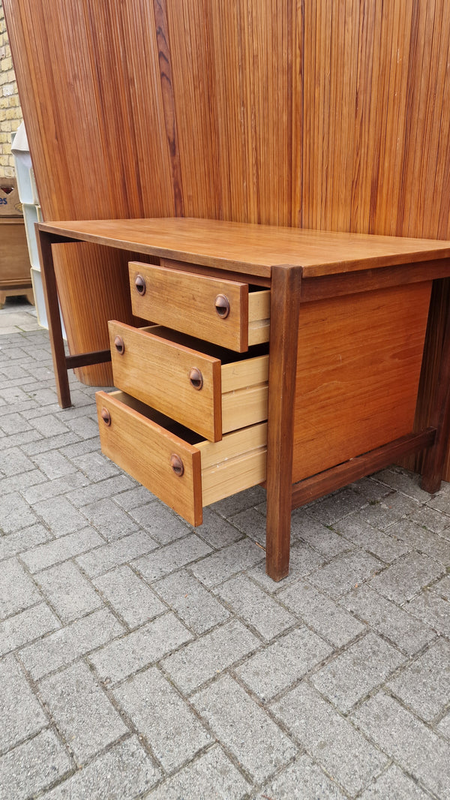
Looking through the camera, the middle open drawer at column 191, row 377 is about 1.54 m away.
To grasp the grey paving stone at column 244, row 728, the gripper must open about 0.10 m.
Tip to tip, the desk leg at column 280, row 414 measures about 0.68 m.
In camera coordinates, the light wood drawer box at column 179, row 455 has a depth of 1.53 m.
